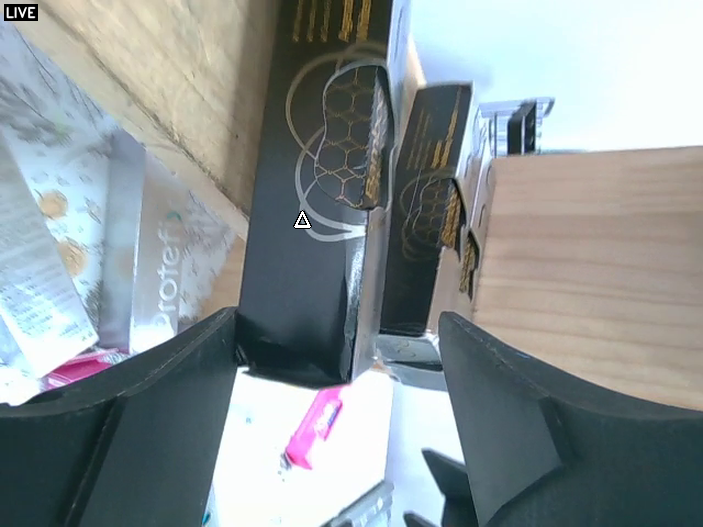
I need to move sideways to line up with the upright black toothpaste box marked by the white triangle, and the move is 12 millimeters to the left.
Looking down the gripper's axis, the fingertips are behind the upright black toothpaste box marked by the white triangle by 22 millimeters.
